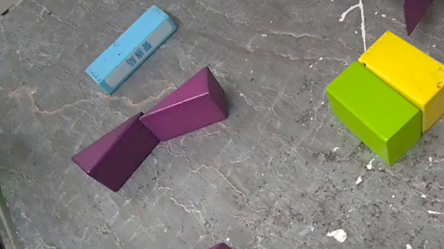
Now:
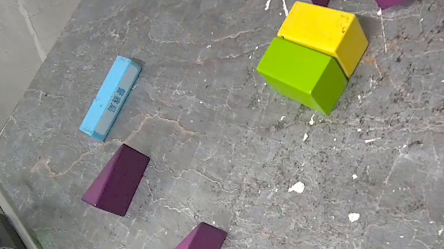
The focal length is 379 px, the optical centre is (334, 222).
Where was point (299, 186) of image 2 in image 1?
[341, 235]
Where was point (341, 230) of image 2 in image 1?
out of view
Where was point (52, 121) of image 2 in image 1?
[50, 47]
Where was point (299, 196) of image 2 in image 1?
[338, 245]
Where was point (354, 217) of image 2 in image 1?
out of view
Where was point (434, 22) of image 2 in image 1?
out of view
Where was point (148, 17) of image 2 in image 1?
out of view
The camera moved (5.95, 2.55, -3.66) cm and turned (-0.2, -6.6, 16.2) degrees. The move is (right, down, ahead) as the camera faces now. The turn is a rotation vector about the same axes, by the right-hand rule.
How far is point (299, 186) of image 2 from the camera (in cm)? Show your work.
Match in image 1: (341, 235)
Lens distortion: small
With the camera's turn undone = (341, 235) rotated by (0.2, 6.6, -16.2) degrees = (388, 225)
Parallax in x = 388 - 299 = 89 px
Pixels from centre = 388 - 334 = 54 px
Depth = (focal length · move right - pixels from centre · move ahead) / parallax = (379 · 5.95 - 54 · (-3.66)) / 89 = (2255.05 - (-197.64)) / 89 = 2452.69 / 89 = 27.6 cm
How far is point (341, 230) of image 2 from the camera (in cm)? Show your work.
Match in image 1: out of view, so can't triangulate
Depth by eye ≈ 25.5 cm
